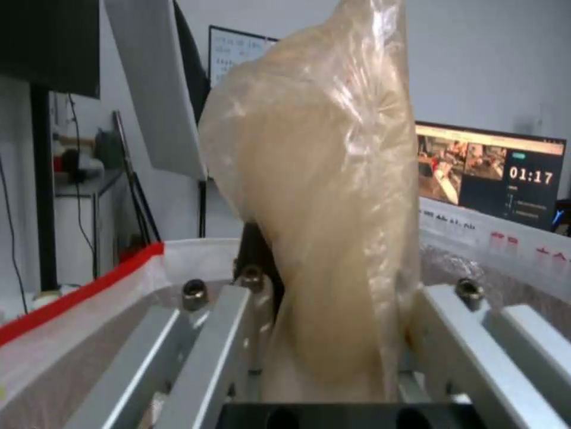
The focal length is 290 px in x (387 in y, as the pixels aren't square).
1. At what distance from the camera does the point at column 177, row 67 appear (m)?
It's 1.23 metres away.
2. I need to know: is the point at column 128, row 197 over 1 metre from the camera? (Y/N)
Y
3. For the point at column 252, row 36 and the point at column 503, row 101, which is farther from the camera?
The point at column 503, row 101, I'd say.
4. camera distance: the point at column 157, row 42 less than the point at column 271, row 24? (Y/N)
Y
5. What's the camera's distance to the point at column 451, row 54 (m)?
The depth is 2.87 metres.
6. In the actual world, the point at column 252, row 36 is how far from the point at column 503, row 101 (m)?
They're about 2.68 metres apart.
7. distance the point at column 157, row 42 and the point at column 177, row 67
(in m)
It's about 0.13 metres.
